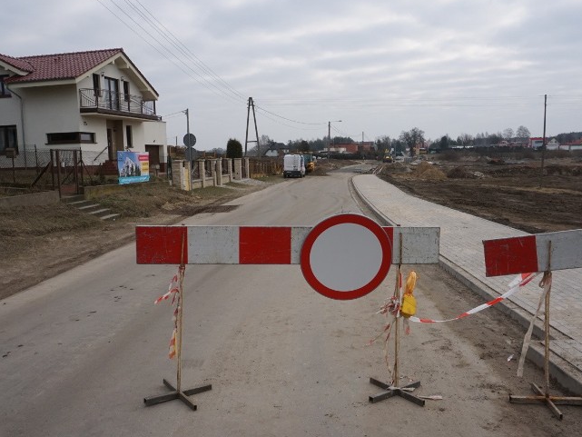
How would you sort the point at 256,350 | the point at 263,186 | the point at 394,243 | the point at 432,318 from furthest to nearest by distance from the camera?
the point at 263,186 → the point at 432,318 → the point at 256,350 → the point at 394,243

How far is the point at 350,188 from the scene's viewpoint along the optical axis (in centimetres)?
3635

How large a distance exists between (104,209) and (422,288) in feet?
42.1

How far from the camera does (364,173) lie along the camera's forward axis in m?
61.6

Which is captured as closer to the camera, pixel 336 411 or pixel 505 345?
pixel 336 411

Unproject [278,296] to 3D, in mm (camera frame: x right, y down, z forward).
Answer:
(-188, 1162, 7880)

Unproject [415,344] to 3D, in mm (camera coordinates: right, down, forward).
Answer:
(1353, 1373, 5731)

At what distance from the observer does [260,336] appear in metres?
6.00

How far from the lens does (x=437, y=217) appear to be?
17.5 meters

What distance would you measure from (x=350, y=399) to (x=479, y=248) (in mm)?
7954

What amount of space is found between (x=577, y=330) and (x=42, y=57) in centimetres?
3500

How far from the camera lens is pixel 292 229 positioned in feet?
14.5

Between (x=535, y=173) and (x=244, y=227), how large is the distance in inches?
2176

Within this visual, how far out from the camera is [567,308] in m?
6.70

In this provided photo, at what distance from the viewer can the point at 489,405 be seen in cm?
429

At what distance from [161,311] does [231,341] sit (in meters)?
1.64

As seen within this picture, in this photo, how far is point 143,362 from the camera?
528 cm

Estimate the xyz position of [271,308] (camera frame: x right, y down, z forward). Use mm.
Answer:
(-271, 1224, 7208)

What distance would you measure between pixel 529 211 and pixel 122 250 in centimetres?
1603

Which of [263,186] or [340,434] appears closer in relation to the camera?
[340,434]

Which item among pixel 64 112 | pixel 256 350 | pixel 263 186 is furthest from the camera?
pixel 263 186

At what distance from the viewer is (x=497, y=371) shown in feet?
16.4

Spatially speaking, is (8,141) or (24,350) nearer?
(24,350)
